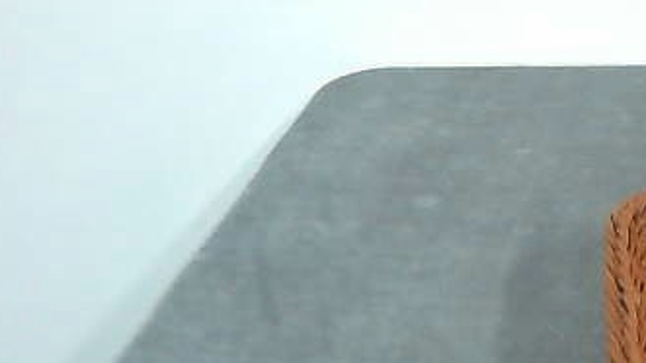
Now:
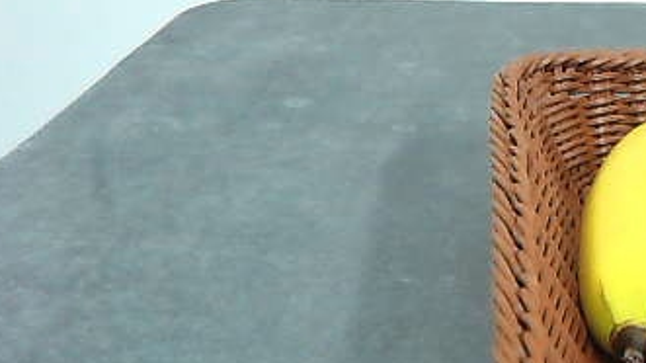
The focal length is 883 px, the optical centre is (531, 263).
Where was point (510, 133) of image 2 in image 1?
[622, 296]
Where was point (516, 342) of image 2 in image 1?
out of view
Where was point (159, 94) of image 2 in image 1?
[305, 192]
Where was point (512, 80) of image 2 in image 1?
[623, 226]
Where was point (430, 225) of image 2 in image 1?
[550, 349]
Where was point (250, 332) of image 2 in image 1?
out of view
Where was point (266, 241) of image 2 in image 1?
out of view
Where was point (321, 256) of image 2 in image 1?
out of view
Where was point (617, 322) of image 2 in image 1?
out of view
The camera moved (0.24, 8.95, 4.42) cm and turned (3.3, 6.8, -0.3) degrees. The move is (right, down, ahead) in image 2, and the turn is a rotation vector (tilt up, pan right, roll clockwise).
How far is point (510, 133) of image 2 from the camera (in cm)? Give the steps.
In image 1: (622, 296)
Lens distortion: small
With the camera's turn undone = (622, 296) rotated by (-3.3, -6.8, 0.3) degrees = (517, 347)
Disparity in y = 347 − 133 = 214 px
Pixels from centre = 347 − 263 = 84 px
Depth = (focal length × move down − pixels from centre × move ahead) ÷ disparity = (883 × 8.95 − 84 × 4.42) ÷ 214 = (7902.85 − 371.28) ÷ 214 = 7531.57 ÷ 214 = 35.2 cm
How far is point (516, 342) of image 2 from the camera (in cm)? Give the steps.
In image 1: out of view, so can't triangulate
Depth ≈ 23.9 cm
